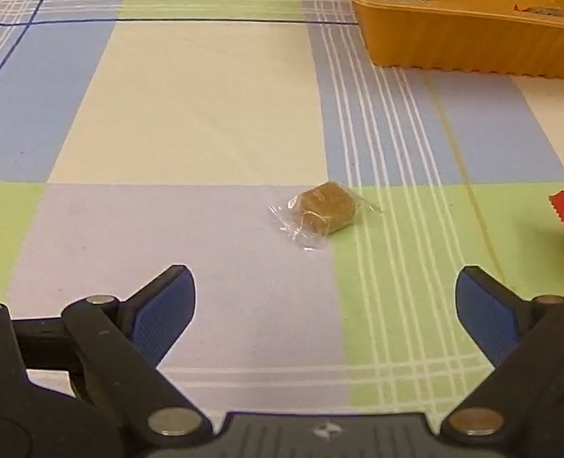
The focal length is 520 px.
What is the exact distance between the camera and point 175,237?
0.237m

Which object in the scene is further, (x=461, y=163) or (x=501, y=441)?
(x=461, y=163)

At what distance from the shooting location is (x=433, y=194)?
0.866 ft

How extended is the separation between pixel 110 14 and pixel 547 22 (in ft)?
1.068

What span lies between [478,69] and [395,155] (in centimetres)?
12.3

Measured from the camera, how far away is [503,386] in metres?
0.070

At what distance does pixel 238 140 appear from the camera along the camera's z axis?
0.931 feet

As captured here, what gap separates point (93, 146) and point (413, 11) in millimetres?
206

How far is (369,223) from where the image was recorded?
24.8cm

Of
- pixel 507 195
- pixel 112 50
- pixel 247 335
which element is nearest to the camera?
pixel 247 335

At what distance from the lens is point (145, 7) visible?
379mm

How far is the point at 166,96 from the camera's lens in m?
0.305

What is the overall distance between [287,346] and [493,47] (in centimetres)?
24.9

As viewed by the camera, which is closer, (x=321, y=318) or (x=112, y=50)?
(x=321, y=318)

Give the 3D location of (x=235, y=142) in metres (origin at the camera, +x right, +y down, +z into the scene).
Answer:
(-0.026, -0.047, 0.282)

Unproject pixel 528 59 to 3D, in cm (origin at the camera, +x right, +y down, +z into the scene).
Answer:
(17.8, -11.9, 32.8)

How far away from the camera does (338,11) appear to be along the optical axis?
392 millimetres

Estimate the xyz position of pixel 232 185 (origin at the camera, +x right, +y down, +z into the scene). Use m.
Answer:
(-0.025, -0.022, 0.261)

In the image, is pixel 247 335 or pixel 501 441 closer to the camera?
pixel 501 441

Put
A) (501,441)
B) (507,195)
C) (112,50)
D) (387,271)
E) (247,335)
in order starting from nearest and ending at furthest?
(501,441) < (247,335) < (387,271) < (507,195) < (112,50)

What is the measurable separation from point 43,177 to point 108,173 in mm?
37

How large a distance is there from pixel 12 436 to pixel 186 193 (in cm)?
20.3

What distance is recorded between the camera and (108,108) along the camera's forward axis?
296mm
